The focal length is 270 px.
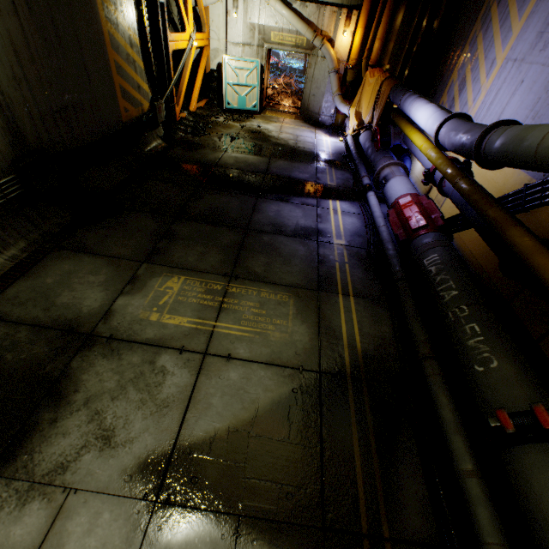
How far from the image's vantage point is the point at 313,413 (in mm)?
3154

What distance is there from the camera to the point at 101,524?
227cm

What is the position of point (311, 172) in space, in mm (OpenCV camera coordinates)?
(1161, -3162, 8539)

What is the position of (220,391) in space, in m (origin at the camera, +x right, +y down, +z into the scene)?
(-0.63, 1.37, 3.20)

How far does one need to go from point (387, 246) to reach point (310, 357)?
2984mm

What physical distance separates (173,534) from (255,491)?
727 millimetres

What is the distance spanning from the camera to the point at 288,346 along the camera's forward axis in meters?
3.77

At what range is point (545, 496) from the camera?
7.56 feet

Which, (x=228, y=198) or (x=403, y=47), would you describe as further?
(x=403, y=47)

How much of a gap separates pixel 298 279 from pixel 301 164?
18.3 feet

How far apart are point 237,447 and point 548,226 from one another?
16.8ft

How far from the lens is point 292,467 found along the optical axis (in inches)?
108

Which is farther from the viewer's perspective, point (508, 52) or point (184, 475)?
point (508, 52)

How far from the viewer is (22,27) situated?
4.16 metres

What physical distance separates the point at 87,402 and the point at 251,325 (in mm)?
2064

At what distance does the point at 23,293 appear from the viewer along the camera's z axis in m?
3.87

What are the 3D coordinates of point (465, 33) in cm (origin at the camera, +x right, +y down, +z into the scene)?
(482, -610, 694)

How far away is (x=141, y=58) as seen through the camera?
7262mm

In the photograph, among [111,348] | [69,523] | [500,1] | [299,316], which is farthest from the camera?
[500,1]

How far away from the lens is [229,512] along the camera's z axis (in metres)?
2.43

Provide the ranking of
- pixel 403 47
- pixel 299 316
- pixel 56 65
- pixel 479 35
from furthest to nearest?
pixel 403 47 > pixel 479 35 > pixel 56 65 > pixel 299 316

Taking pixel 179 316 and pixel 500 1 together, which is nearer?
pixel 179 316

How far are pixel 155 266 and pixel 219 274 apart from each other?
3.50 feet
